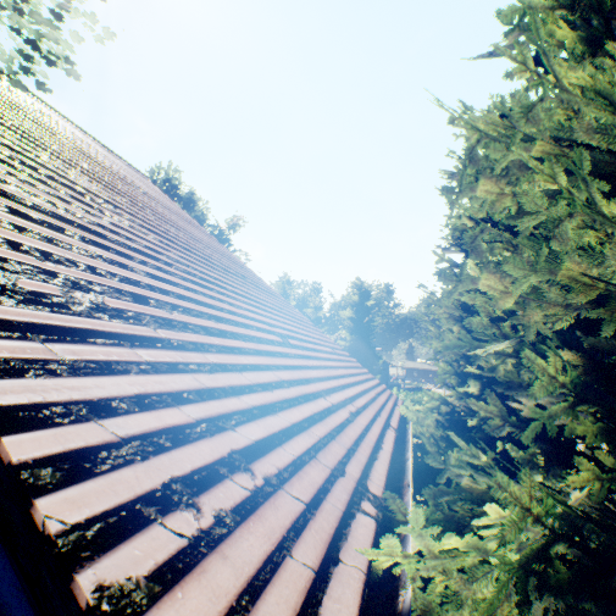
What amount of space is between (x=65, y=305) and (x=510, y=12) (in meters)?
2.81

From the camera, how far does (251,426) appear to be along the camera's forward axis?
2229 millimetres

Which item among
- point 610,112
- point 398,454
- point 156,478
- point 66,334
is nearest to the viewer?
point 156,478

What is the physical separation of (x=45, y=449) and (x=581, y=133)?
270 centimetres

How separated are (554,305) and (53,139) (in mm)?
5068

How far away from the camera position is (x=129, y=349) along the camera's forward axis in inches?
73.0

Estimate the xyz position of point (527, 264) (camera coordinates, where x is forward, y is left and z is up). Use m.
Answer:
(2.46, -1.36, 0.28)

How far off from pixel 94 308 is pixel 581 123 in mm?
2676

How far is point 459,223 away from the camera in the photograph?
8.56 metres

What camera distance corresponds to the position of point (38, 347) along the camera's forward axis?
1.37 metres

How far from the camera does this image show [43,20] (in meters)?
2.62

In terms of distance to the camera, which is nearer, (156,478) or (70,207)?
(156,478)

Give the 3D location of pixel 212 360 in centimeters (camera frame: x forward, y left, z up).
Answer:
(257, 63, -33)

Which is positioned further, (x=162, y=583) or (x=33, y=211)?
(x=33, y=211)

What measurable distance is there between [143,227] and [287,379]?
225 centimetres

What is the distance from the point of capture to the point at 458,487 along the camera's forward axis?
9.95 ft

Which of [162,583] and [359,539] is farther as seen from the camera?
[359,539]

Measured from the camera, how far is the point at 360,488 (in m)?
2.79

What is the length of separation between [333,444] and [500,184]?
229 centimetres

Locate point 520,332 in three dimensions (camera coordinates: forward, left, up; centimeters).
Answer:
(376, -199, -21)

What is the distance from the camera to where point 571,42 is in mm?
2289

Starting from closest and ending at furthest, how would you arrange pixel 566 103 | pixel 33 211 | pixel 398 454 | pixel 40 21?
pixel 566 103, pixel 33 211, pixel 40 21, pixel 398 454

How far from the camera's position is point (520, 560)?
1.76m
